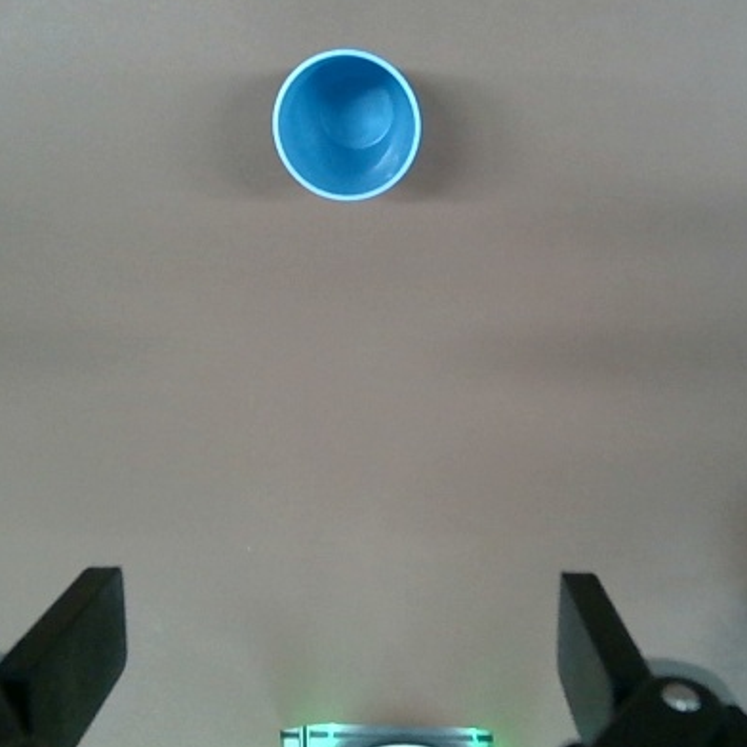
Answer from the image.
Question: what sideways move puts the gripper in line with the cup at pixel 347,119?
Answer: Just about 0.7 inches to the left.

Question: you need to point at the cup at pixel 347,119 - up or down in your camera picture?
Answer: Up from the camera's view.

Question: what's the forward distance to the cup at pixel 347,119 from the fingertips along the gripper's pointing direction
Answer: It's 13.5 inches.

